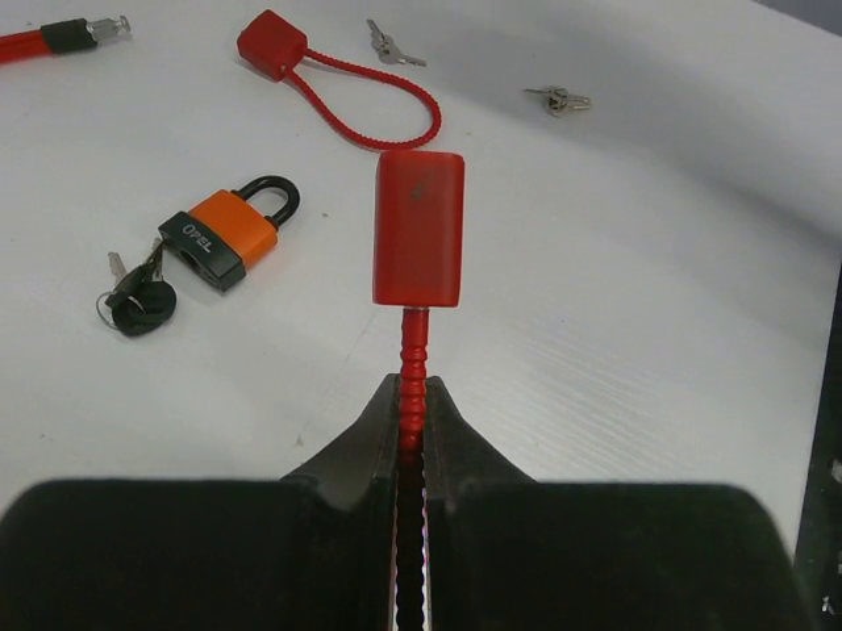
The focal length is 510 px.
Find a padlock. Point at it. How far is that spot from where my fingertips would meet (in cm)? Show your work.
Where the fingertips would meet: pixel (410, 386), depth ≈ 14.9 cm
Padlock: pixel (224, 235), depth ≈ 25.7 cm
Forward = object depth - fingertip depth = 25.7 - 14.9 = 10.8 cm
Right of the fingertips ≈ -9.7 cm
Down from the fingertips ≈ -6.2 cm
Distance = √(forward² + right² + down²) = √(10.8² + (-9.7)² + (-6.2)²) = 15.8 cm
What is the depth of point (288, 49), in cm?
32.0
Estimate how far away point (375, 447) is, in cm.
9.3
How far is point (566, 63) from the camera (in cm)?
36.6
